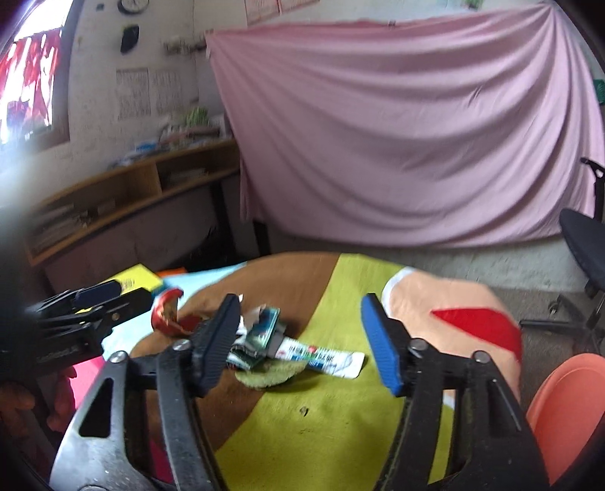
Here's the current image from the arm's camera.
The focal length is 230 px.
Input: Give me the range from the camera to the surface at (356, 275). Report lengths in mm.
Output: Approx. 253 millimetres
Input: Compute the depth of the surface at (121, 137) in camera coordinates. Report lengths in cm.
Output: Approx. 78.5 centimetres
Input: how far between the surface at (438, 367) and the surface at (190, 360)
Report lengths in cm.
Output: Approx. 8.8 centimetres
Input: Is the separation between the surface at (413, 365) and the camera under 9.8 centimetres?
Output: Yes
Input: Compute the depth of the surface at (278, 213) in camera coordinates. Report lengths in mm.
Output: Approx. 1088 millimetres
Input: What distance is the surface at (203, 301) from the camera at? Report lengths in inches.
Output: Approx. 10.0 inches
